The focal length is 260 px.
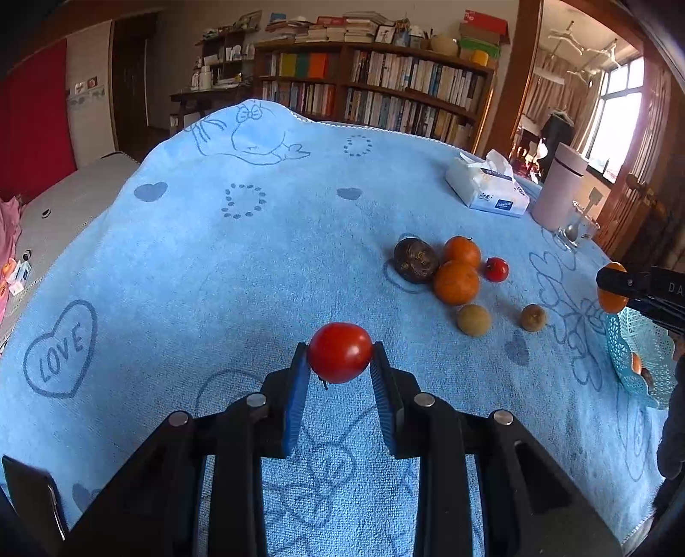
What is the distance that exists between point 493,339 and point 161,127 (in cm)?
440.9

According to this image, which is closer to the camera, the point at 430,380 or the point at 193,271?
the point at 430,380

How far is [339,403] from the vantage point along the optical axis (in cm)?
14.7

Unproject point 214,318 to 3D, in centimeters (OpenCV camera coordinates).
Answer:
(-8.9, 2.5, 17.0)

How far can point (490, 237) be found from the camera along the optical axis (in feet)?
0.968

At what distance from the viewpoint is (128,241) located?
159 mm

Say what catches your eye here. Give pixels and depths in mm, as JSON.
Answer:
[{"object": "red tomato", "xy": [340, 351], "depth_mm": 106}, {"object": "dark passion fruit", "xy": [415, 259], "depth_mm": 216}, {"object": "small tomato", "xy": [496, 268], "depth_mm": 233}, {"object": "blue towel", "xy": [214, 257], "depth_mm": 204}]

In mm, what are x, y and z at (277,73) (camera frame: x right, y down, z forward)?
(-459, -1532, 1438)

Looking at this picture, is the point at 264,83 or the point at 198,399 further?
the point at 264,83

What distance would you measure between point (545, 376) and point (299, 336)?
0.214 m

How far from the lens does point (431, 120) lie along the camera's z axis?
1123 millimetres

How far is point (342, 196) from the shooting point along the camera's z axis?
29.8 centimetres

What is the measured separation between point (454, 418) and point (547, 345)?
0.702ft

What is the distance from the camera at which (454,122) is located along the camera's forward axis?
41.20 inches

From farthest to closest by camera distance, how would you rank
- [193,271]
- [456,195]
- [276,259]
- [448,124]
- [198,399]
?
[448,124] > [456,195] > [276,259] > [193,271] > [198,399]

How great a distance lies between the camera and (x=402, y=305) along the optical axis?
20.3 cm

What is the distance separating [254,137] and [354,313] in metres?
0.298

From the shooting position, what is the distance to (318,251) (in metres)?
0.232
